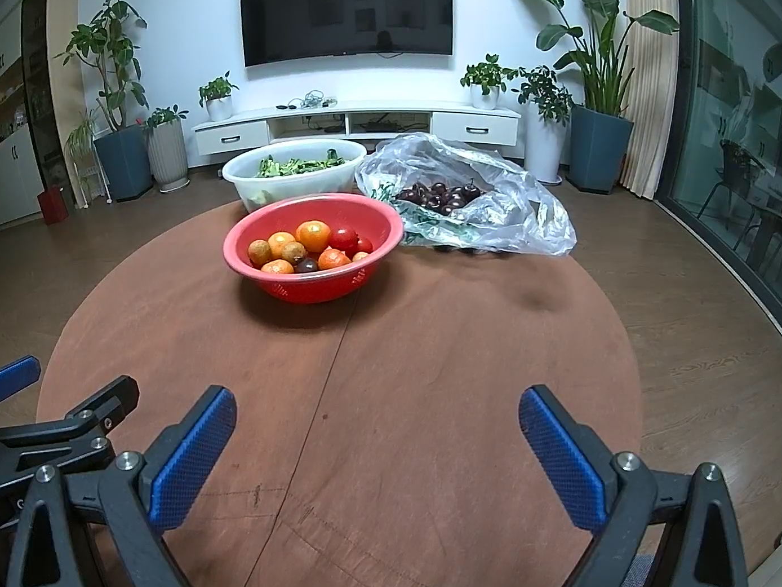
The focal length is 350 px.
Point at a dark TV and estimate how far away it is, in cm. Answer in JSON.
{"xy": [348, 0], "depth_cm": 157.0}
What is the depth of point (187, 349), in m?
0.296
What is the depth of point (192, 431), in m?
0.080
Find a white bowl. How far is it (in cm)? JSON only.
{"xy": [257, 192], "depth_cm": 45.1}
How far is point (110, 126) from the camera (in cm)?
176.0
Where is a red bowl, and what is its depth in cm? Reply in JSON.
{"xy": [373, 220], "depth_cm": 40.5}
